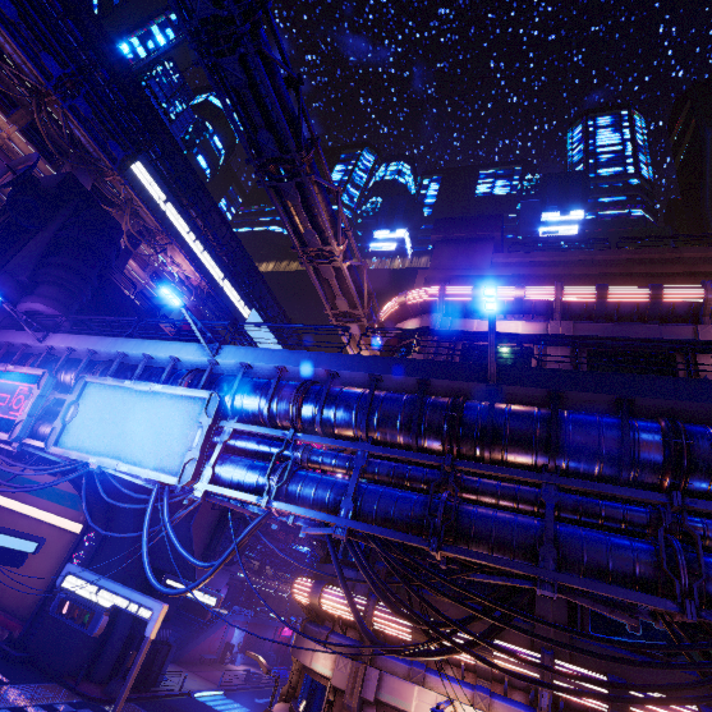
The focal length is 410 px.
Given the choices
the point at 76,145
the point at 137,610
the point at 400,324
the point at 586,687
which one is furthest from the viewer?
the point at 76,145

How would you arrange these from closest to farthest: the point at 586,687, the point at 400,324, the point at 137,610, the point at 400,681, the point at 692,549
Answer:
the point at 692,549
the point at 586,687
the point at 400,681
the point at 137,610
the point at 400,324

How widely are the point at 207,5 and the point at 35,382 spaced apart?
1591 centimetres

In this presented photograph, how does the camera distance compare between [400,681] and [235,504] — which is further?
[235,504]

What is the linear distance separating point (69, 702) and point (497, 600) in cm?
2841

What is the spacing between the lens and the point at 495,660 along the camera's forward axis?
1139 centimetres

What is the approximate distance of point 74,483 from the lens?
31.2 metres

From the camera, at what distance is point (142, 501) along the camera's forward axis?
31580 mm

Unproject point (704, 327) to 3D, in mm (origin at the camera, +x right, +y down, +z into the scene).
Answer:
(12965, -1040, 15549)

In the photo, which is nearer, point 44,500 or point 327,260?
point 327,260

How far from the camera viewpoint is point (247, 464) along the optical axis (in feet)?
44.0

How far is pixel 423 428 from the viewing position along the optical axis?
38.2 feet

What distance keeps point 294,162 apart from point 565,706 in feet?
67.1

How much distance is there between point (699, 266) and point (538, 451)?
50.0ft

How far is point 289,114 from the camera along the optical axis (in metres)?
16.5

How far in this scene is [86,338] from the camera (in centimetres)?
1841

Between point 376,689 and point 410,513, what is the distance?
585cm

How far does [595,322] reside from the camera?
17.3 metres

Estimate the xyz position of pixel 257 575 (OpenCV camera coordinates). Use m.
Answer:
(-14.52, 32.28, 59.79)

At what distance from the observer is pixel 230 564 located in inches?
1301

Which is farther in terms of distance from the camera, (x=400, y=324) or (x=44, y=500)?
(x=44, y=500)

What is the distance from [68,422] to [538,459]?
53.8 feet

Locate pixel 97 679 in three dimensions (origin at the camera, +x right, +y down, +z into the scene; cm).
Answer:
(-1745, 2183, 2726)
